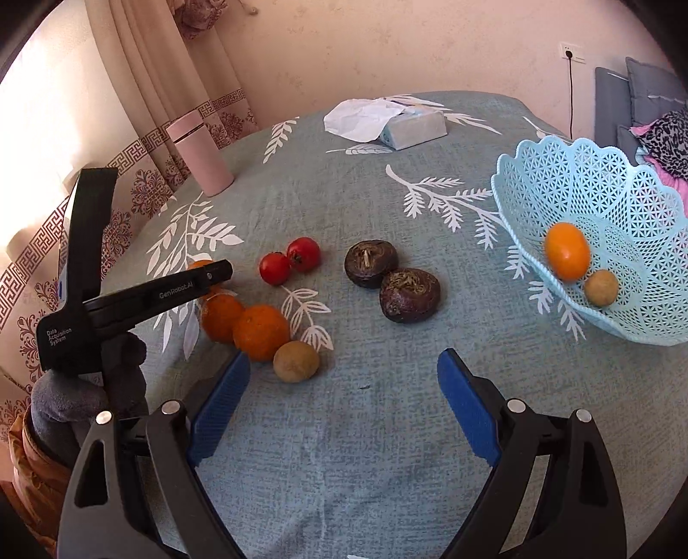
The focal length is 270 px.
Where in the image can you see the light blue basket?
(559,180)

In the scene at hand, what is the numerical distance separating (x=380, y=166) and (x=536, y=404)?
0.956 feet

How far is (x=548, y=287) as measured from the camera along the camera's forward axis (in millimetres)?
145

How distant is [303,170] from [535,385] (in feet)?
1.178

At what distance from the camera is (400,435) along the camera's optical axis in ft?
0.395

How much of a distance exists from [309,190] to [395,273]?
7.56 inches

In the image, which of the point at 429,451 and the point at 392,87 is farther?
the point at 392,87

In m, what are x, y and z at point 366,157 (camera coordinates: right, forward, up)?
(0.034, 0.327, 0.168)

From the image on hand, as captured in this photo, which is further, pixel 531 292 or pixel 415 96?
pixel 415 96

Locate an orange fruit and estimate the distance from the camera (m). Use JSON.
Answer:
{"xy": [567, 251], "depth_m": 0.124}

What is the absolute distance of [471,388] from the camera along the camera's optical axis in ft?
0.257

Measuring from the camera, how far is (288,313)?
0.201m

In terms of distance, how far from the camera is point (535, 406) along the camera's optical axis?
0.104 m

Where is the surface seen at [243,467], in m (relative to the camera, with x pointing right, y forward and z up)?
(-0.059, 0.124, -0.113)

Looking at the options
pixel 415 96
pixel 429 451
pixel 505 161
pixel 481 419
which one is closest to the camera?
pixel 481 419

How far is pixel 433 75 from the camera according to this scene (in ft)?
2.521

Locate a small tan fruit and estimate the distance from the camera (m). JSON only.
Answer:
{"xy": [296, 361], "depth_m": 0.149}

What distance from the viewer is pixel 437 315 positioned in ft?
0.535

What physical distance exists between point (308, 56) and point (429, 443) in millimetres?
1182

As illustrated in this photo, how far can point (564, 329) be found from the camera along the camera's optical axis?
0.123 metres
